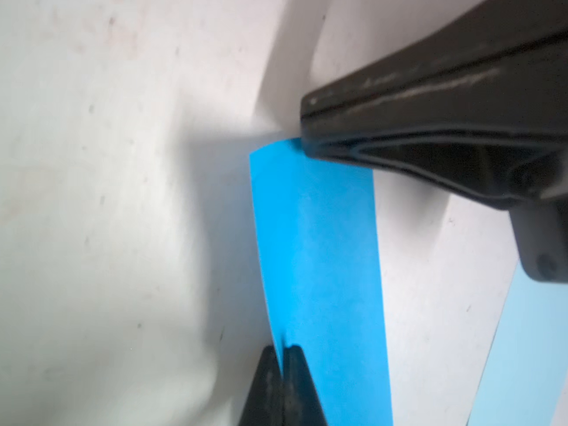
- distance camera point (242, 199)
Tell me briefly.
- The z-distance from the camera to point (242, 199) is 8.5 cm.
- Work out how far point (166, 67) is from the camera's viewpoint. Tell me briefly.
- Point (166, 67) is at a depth of 6.8 cm.
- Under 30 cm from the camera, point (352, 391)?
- yep
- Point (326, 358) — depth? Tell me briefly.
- Looking through the camera, point (326, 358) is about 11.0 cm away.
